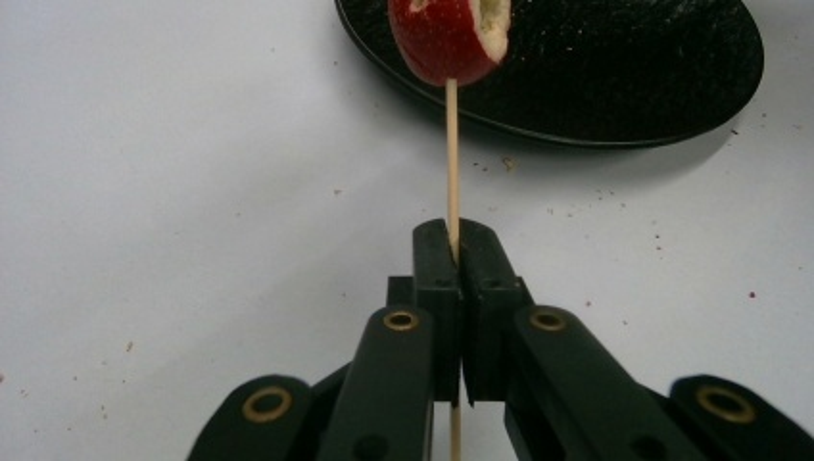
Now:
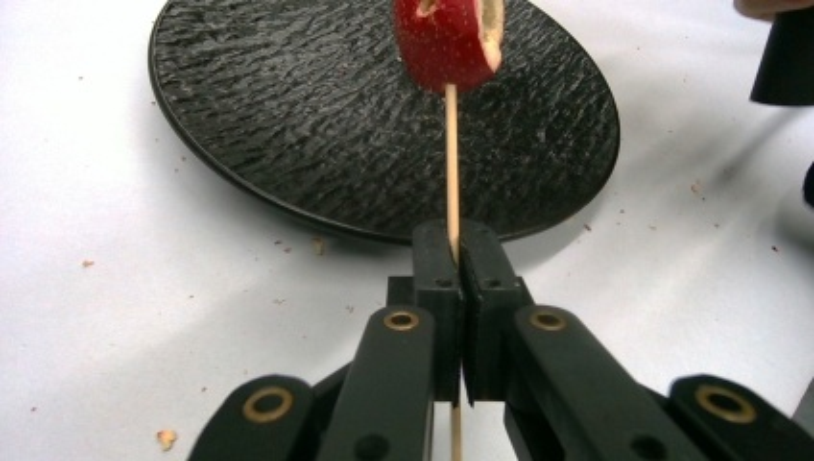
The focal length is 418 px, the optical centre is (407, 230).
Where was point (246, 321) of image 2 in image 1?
hidden
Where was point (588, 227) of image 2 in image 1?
[735, 132]
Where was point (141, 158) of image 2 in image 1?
[340, 107]
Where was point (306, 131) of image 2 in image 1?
hidden
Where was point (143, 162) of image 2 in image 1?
[343, 110]
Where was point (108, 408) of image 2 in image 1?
hidden
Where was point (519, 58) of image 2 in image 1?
out of view
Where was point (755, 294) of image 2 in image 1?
out of view
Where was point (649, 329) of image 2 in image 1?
out of view
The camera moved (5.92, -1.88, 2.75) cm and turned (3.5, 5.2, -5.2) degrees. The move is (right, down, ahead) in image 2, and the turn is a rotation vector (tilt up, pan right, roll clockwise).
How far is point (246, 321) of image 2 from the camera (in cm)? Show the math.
Match in image 1: hidden, so can't triangulate
Depth ≈ 13.0 cm
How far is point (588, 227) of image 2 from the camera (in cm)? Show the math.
Match in image 1: (735, 132)
Lens distortion: small
Corrected for the turn = (735, 132) rotated by (-3.5, -5.2, 5.2) degrees = (681, 190)
Shift in x = 681 - 588 = 93 px
Pixels from centre = 681 - 407 = 274 px
Depth = (focal length * move right - pixels from centre * move ahead) / shift = (418 * 5.92 - 274 * 2.75) / 93 = (2474.56 - 753.5) / 93 = 1721.06 / 93 = 18.5 cm
